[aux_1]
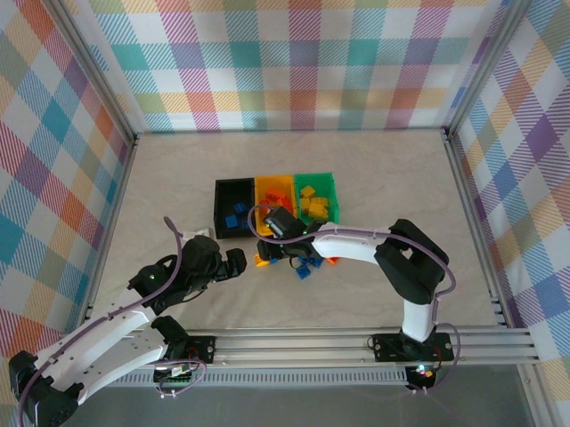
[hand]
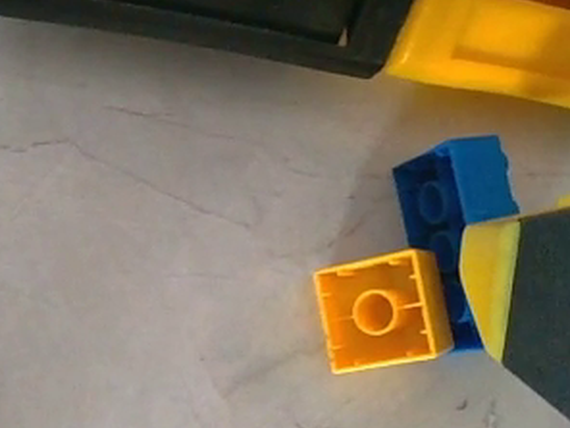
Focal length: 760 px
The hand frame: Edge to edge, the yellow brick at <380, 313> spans 3 cm.
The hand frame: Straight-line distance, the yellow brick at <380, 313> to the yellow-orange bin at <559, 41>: 10 cm.
